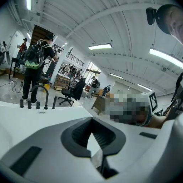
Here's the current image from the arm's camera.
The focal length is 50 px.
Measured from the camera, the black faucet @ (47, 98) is 1.6 ft away.
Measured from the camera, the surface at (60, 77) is 7.8 ft away.
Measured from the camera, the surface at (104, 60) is 10.3 ft away.
